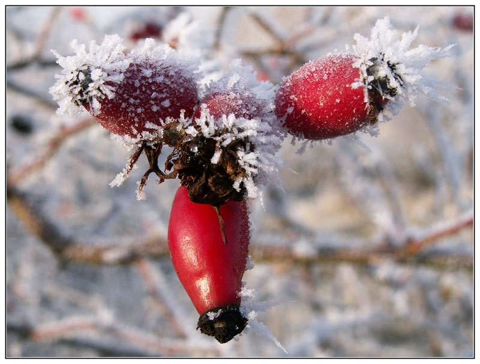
The frosted berry @ (211, 261) appears at a camera distance of 5 centimetres.
The distance from the camera to pixel (79, 87) is 5 centimetres.
Pixel (224, 307) has a depth from the camera of 5 centimetres.
In this image, the depth of pixel (219, 241) is roughly 5 centimetres.
Pixel (96, 53) appears at a camera distance of 5 centimetres.
